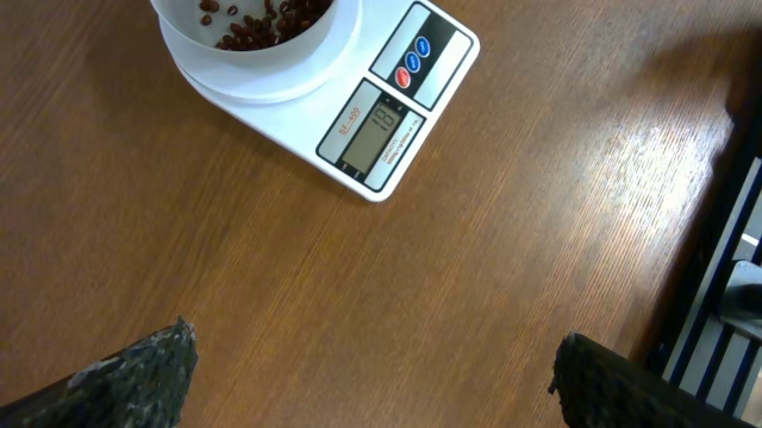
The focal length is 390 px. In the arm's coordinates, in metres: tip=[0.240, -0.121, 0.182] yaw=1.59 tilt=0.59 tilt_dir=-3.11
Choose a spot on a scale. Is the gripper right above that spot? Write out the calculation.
Scale: at (348, 106)
Spot straight below the gripper: (382, 295)
Gap right in the image ~ -0.025 m
Gap up in the image ~ 0.136 m
Image right, in the arm's axes = (cos(yaw), sin(yaw)) = (cos(1.59), sin(1.59)) = (-0.019, 1.000)
Image up, in the arm's axes = (-sin(yaw), cos(yaw)) = (-1.000, -0.019)
Move = gap right * image right + gap up * image up = -0.025 * (-0.019, 1.000) + 0.136 * (-1.000, -0.019) = (-0.136, -0.028) m
New position = tip + move = (0.240, -0.121) + (-0.136, -0.028) = (0.104, -0.149) m
Distance to move = sqrt((-0.136)**2 + (-0.028)**2) = 0.139 m
Lined up (within 0.02 m)? 0.139 >= 0.02, so no
